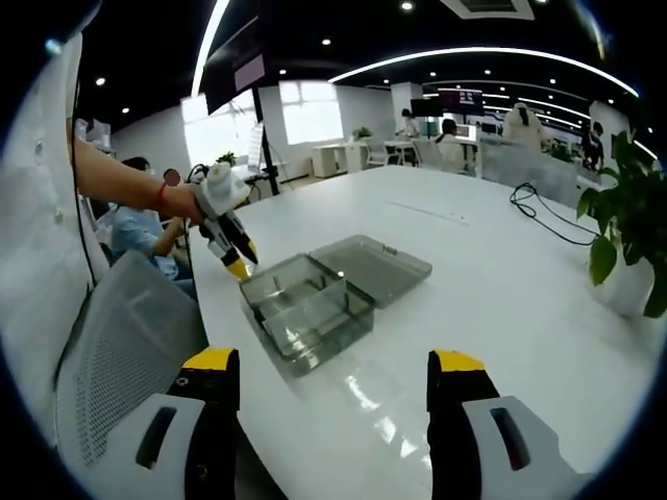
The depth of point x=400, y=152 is 3335 mm.
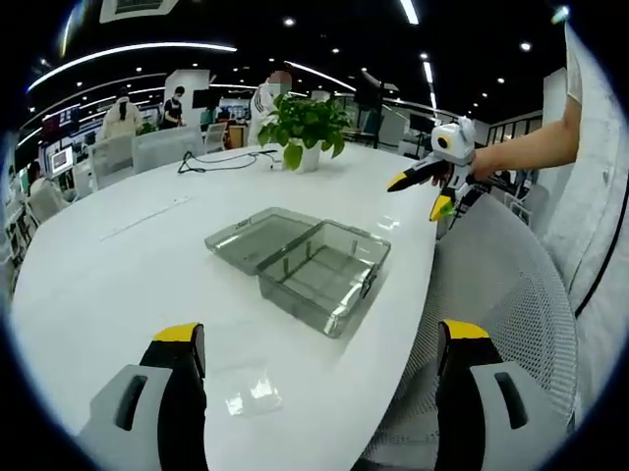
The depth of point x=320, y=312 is 182 mm.
